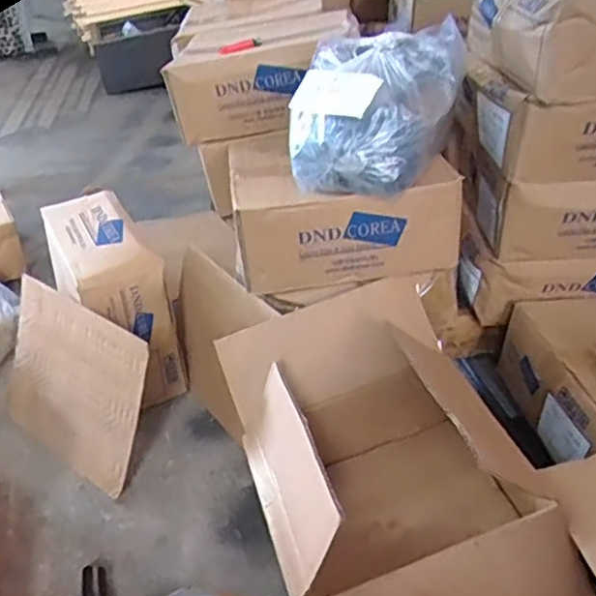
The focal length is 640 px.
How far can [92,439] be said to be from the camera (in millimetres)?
994

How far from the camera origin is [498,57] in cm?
96.4

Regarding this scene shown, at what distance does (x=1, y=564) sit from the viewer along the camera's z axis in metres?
0.883

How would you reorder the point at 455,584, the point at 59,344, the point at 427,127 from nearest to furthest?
the point at 455,584 → the point at 427,127 → the point at 59,344

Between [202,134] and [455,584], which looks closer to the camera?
[455,584]

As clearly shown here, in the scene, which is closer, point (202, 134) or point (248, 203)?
point (248, 203)

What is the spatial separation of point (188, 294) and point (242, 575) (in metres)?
0.494

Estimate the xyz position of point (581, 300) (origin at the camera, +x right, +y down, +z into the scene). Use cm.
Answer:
(44.2, 0.4, 100.1)

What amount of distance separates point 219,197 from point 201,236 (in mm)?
278

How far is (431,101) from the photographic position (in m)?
0.868

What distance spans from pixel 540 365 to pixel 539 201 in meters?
0.237

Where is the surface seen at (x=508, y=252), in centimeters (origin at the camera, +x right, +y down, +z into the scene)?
(34.2, -7.5, 104.3)

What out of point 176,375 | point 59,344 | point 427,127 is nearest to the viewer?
point 427,127

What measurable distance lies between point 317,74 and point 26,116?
2136 millimetres

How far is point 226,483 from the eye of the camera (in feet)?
3.258

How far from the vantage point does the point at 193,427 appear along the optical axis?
1.115 meters

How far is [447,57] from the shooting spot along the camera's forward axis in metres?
0.917

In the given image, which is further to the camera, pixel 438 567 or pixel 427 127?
pixel 427 127

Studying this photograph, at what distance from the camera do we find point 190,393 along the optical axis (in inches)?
45.40

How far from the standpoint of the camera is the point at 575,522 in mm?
682

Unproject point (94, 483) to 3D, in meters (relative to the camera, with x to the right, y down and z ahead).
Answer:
(-0.316, 0.288, 0.991)

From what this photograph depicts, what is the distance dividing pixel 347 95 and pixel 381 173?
0.374 ft

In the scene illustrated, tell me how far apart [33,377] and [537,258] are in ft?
2.761
